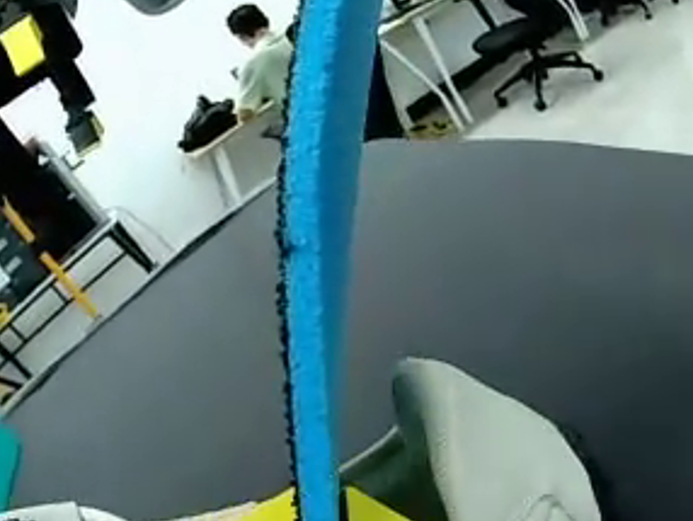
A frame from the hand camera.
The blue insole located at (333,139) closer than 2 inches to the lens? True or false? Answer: False
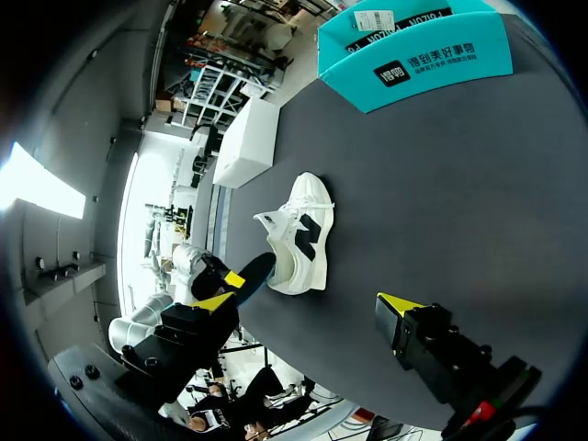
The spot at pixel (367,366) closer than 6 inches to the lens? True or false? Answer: False
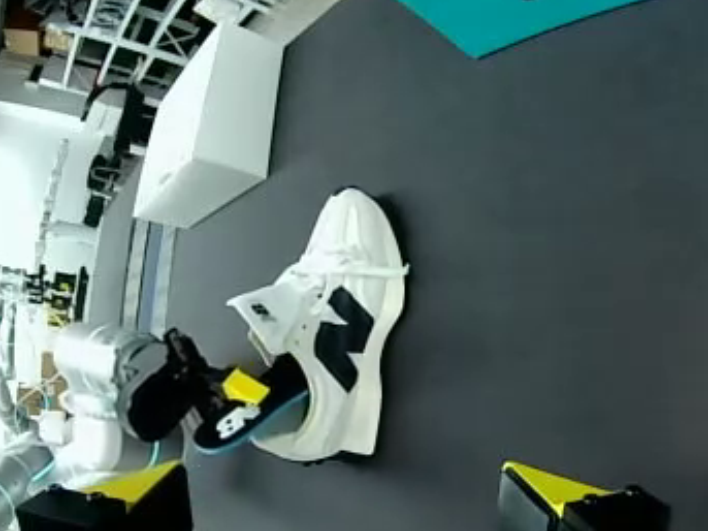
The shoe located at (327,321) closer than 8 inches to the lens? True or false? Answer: False
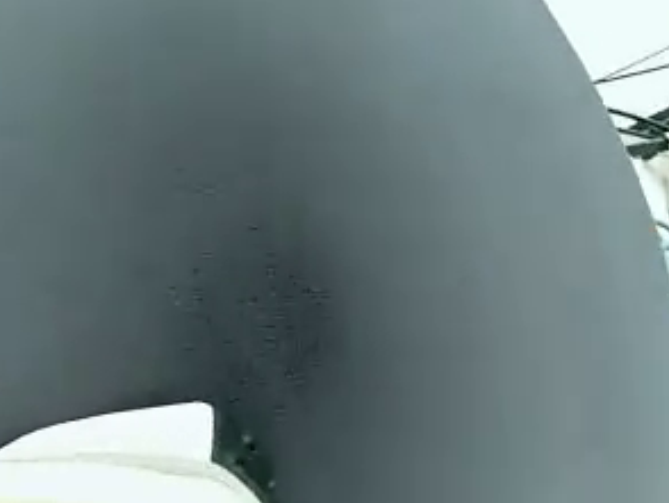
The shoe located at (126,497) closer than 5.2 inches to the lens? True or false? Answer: True
